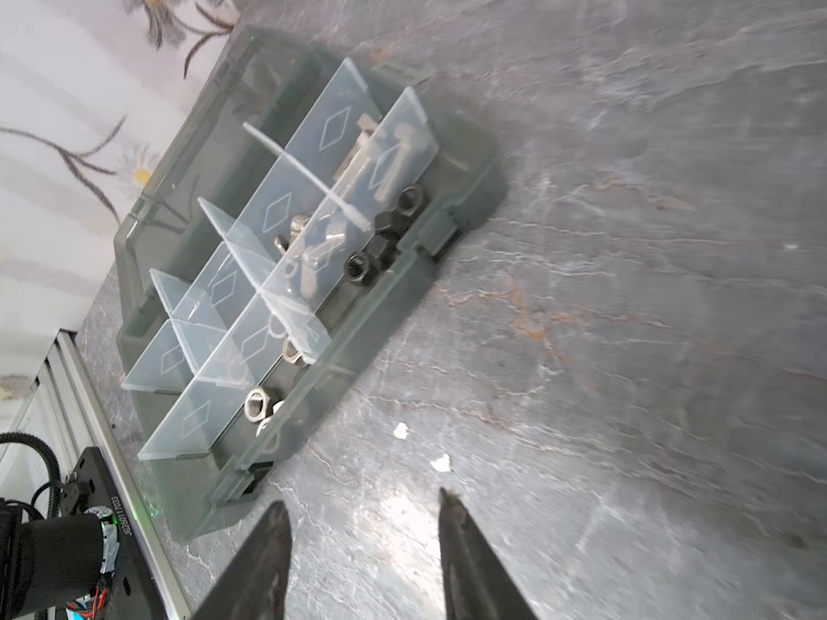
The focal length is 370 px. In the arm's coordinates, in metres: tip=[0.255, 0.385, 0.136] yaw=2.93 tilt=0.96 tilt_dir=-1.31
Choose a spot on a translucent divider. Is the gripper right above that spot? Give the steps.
Translucent divider: pixel (162, 371)
Where the gripper would land: (488, 488)
Gap right in the picture ≈ -0.249 m
Gap up in the picture ≈ 0.079 m
Picture right, in the arm's axes = (cos(yaw), sin(yaw)) = (cos(2.93), sin(2.93)) = (-0.978, 0.210)
Picture up, in the arm's axes = (-sin(yaw), cos(yaw)) = (-0.210, -0.978)
Move = gap right · picture right + gap up · picture up = -0.249 · (-0.978, 0.210) + 0.079 · (-0.210, -0.978) = (0.227, -0.130) m
Goal = tip + move = (0.255, 0.385) + (0.227, -0.130) = (0.482, 0.255) m
Distance to move = √(0.227² + (-0.130)²) = 0.262 m
Lined up (within 0.02 m)? 0.262 ≥ 0.02, so no
